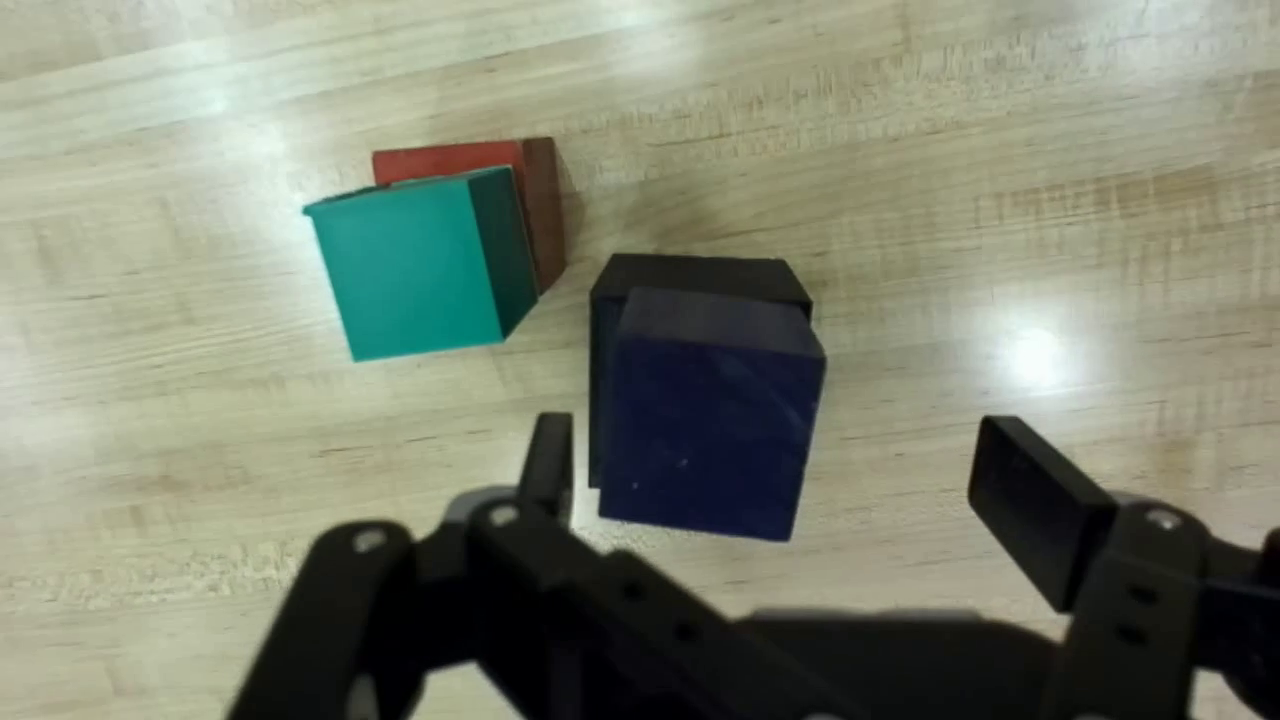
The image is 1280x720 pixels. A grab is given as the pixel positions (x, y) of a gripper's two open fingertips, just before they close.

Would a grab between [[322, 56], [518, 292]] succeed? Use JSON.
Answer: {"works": false, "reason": "finger_hits_object"}

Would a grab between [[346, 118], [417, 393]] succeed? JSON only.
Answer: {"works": true}

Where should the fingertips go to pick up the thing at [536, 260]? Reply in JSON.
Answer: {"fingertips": [[437, 121], [452, 372]]}

